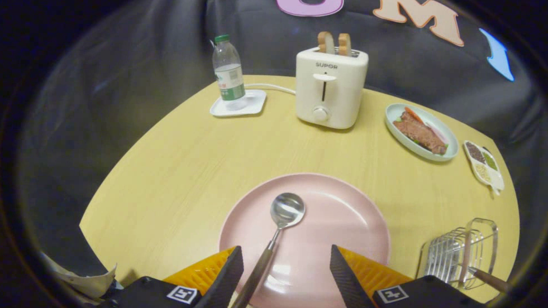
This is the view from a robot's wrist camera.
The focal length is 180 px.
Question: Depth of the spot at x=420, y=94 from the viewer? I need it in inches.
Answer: 18.5 inches or so.

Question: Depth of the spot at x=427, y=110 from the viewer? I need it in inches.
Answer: 16.7 inches or so.

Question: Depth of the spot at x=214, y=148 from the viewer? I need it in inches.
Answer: 13.8 inches or so.

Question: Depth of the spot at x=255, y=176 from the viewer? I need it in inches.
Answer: 11.4 inches or so.

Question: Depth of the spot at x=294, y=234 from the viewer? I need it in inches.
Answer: 8.1 inches or so.

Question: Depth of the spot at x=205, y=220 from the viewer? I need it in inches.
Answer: 9.4 inches or so.

